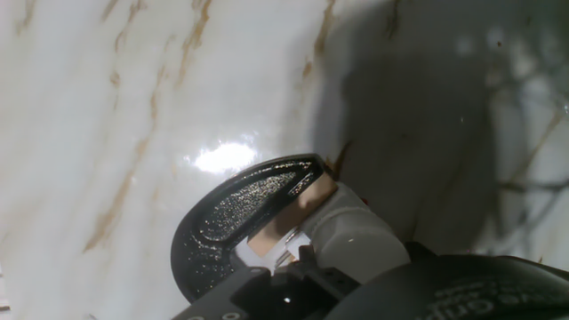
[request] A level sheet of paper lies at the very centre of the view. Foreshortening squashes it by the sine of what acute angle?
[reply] 86°
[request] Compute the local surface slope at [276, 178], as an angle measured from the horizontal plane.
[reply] 6°
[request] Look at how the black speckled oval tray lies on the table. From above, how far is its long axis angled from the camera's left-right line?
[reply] 45°
